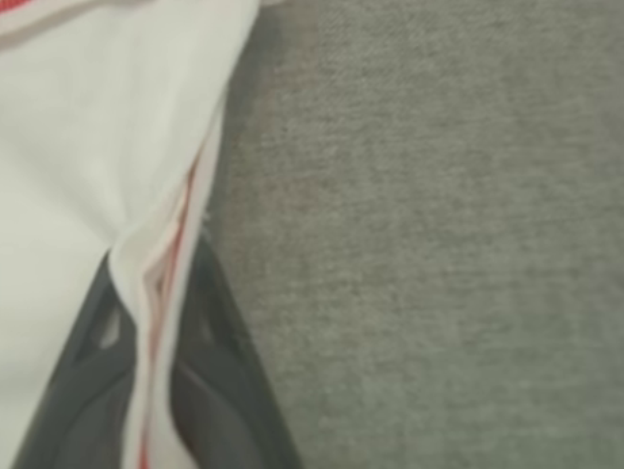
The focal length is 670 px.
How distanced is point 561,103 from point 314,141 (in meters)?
0.04

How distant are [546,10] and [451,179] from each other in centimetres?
4.1

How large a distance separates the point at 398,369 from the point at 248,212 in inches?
1.20

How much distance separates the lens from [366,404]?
0.09 meters

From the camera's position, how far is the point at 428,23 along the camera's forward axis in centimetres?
12.2

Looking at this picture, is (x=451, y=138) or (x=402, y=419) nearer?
(x=402, y=419)

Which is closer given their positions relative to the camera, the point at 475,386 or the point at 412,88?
the point at 475,386

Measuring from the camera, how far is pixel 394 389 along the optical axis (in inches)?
3.63

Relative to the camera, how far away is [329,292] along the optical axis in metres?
0.10

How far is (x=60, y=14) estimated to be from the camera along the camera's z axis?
11.1 centimetres

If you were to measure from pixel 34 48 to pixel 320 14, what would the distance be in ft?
0.17

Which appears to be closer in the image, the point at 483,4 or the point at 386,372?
the point at 386,372

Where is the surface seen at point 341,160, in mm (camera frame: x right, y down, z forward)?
(4, -12, 108)

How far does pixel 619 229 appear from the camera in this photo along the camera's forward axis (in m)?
0.11

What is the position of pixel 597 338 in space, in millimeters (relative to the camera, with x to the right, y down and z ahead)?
(36, 13, 98)

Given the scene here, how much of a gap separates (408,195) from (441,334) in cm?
2.1

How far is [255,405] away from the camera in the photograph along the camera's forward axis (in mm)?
72

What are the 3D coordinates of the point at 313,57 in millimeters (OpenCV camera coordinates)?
(0, -31, 117)

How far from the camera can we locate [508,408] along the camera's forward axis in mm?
93

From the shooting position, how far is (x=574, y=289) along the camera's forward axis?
10.1 cm

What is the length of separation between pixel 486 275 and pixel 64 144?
0.07 meters
